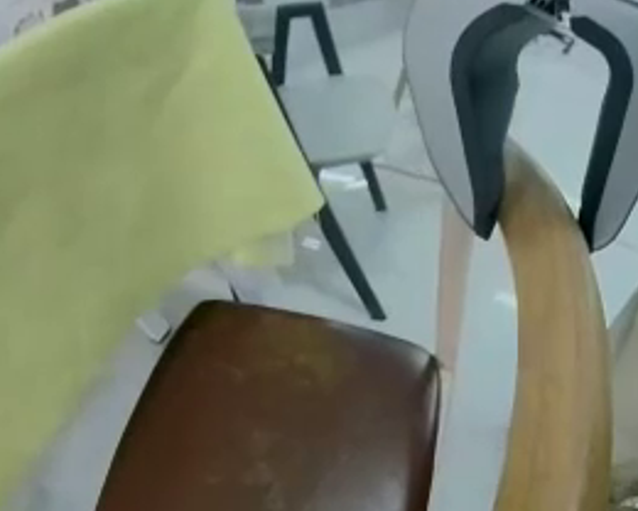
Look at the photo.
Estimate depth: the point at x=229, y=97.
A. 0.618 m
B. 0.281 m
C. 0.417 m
C. 0.417 m
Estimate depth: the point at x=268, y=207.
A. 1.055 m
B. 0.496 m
B. 0.496 m
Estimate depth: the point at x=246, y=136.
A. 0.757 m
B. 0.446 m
B. 0.446 m
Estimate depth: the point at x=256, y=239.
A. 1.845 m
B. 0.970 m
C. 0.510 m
C. 0.510 m
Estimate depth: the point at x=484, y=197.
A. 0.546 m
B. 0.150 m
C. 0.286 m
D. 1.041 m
B. 0.150 m
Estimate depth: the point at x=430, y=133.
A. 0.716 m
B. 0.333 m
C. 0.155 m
C. 0.155 m
